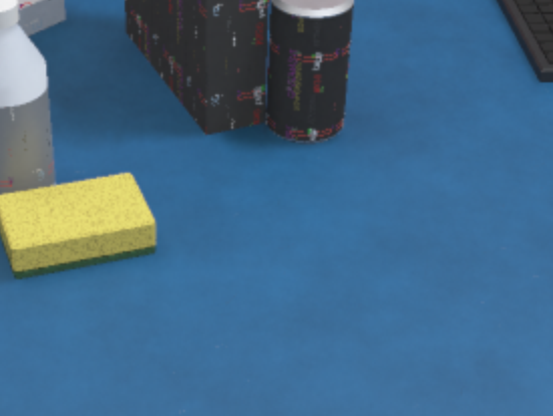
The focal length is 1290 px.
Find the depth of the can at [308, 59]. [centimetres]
103.0
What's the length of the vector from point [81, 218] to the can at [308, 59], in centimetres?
23.0
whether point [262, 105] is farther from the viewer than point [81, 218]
Yes.
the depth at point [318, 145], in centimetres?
107.8
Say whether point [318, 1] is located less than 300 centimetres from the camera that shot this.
Yes.
